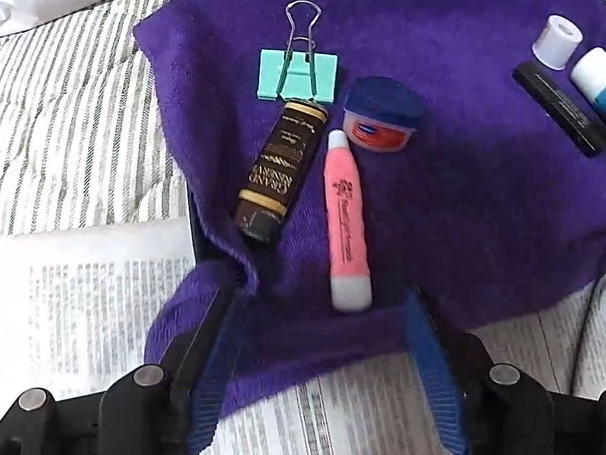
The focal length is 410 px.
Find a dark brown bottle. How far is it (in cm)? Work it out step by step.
Position in the image: (281, 171)
Endpoints: (255, 159), (302, 181)
Size in the image = √((302 - 255)² + (181 - 159)²) = 52 px
Actual size ≈ 2.4 cm
Depth = focal length × actual size / size in the image = 410 × 2.4 / 52 = 18.9 cm
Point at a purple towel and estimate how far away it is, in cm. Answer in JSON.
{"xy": [466, 130], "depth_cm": 22.2}
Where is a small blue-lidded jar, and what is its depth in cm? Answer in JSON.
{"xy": [384, 115], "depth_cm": 18.2}
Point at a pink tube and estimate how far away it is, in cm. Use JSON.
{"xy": [347, 220], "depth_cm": 17.6}
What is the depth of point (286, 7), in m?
0.231
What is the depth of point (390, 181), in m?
0.201
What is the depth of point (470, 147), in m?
0.216
